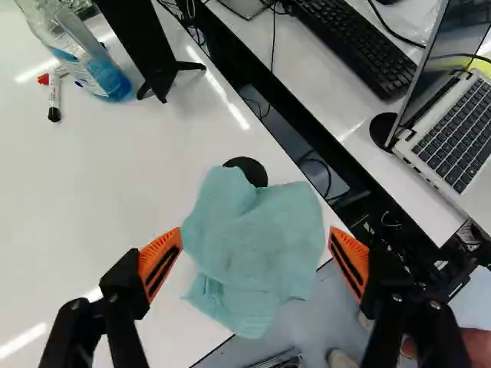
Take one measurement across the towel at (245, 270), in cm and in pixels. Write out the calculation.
Real span ≈ 20.0 cm
Edge pixels: (233, 331), (263, 188)
Span in the image = √((263 - 233)² + (331 - 188)²) = 146 px
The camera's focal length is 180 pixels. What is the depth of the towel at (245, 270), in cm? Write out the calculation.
Depth = focal length · real span / span in the image = 180 · 20.0 / 146 = 24.7 cm
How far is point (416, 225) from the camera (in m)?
0.298
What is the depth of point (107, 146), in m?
0.344
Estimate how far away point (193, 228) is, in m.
0.283
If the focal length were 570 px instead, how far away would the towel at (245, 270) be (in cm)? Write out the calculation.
Depth = focal length · real span / span in the image = 570 · 20.0 / 146 = 78.1 cm
